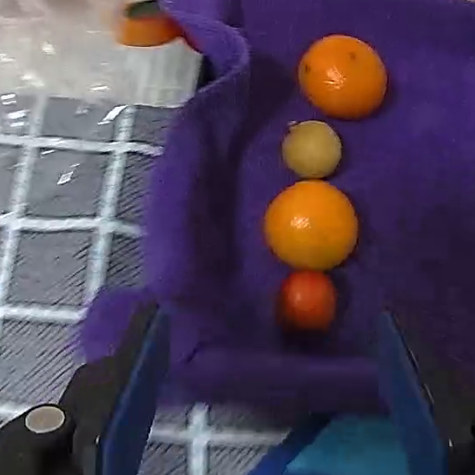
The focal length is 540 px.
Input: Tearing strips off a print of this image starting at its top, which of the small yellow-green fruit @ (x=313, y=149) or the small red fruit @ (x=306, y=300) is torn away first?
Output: the small yellow-green fruit
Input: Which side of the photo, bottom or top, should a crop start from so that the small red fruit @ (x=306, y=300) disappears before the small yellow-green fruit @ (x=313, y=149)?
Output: bottom
